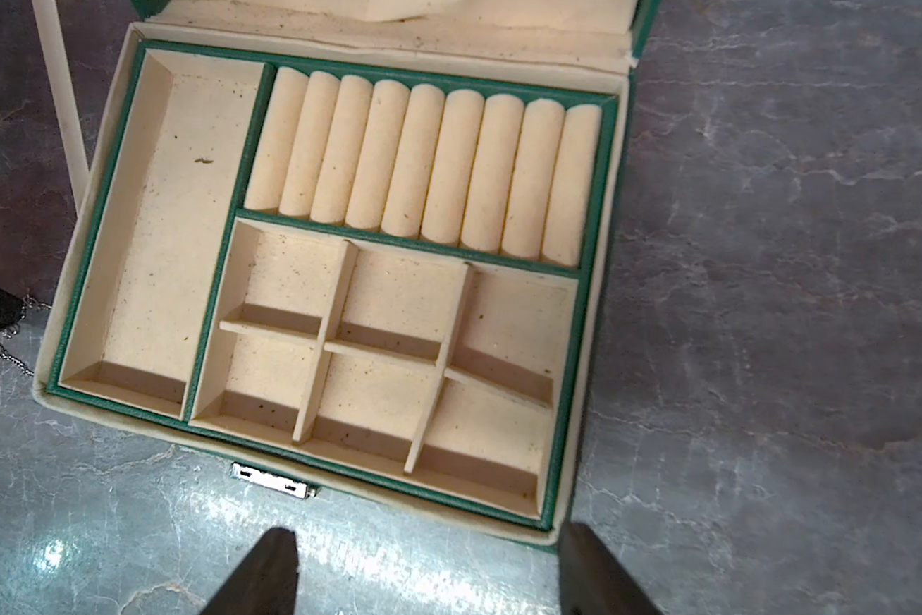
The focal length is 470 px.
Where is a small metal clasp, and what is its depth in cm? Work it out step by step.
Pixel: (271, 481)
Opposite edges: (231, 468), (315, 495)
Span in the image = √((315 − 231)² + (495 − 468)²) = 88 px
Physical span ≈ 3.5 cm
Distance = focal length × physical span / span in the image = 470 × 3.5 / 88 = 18.7 cm
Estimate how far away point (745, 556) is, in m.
0.209
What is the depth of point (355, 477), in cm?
18.1
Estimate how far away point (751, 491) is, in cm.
21.2
